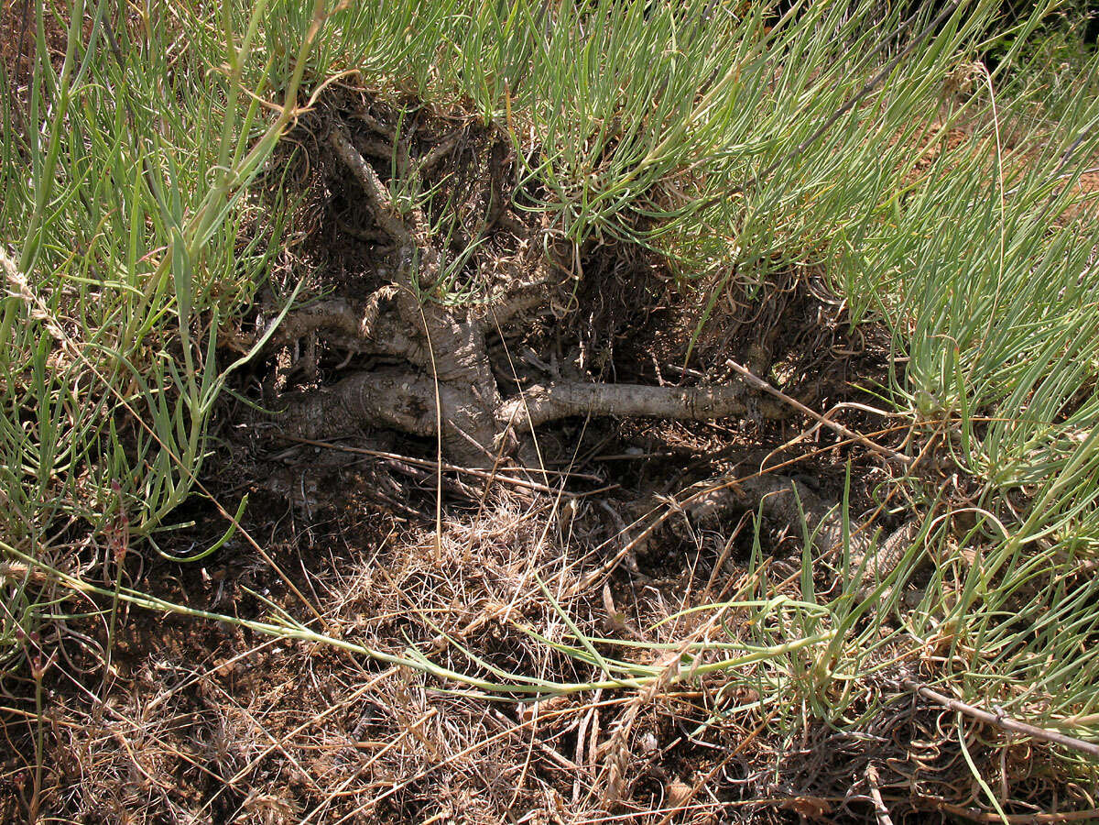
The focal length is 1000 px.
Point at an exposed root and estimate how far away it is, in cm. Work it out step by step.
Pixel: (451, 328)
Edges: (328, 143), (780, 416)
Span in pixels = sqrt((780 - 328)^2 + (416 - 143)^2) = 528 px
Physical span ≈ 42.8 cm
Depth = focal length * physical span / span in pixels = 1000 * 42.8 / 528 = 81.1 cm
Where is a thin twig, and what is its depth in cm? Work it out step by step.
Pixel: (815, 413)
Edges: (725, 363), (910, 462)
Span in pixels = sqrt((910 - 725)^2 + (462 - 363)^2) = 210 px
Physical span ≈ 15.7 cm
Depth = focal length * physical span / span in pixels = 1000 * 15.7 / 210 = 74.8 cm
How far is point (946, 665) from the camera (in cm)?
62.2
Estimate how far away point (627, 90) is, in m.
0.73
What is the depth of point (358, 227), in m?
0.83
